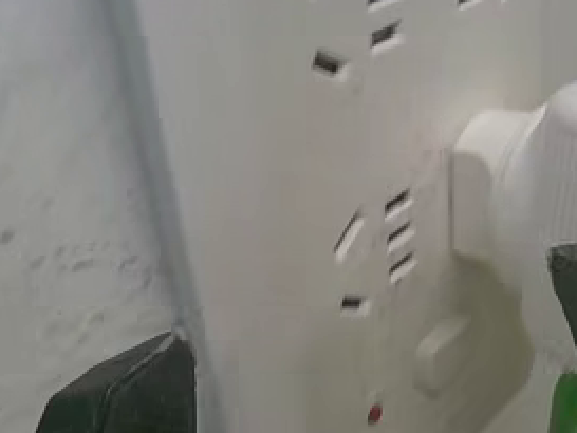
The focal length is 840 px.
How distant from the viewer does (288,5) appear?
0.127m

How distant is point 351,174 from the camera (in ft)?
0.465

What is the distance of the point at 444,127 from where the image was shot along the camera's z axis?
155 millimetres

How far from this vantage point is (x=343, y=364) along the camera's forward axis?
0.151m

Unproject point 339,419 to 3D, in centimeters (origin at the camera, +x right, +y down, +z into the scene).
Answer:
(1.0, 3.8, 15.4)

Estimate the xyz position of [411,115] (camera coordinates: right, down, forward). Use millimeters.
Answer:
(22, -17, 147)

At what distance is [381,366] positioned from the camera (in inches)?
6.25

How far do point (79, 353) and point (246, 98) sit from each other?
0.052 metres

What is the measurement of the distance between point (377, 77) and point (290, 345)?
0.158 ft

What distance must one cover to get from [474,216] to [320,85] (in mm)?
43

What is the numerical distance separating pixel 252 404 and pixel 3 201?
0.180ft

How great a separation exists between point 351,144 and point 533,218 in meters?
0.033

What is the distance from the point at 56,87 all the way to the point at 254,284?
45mm

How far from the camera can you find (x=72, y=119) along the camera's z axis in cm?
12.9

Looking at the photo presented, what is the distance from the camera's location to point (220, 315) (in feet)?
0.469

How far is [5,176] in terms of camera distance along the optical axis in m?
0.124

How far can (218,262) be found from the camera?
0.460ft

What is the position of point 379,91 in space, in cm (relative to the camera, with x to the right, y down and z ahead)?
(1.5, -2.0, 14.1)
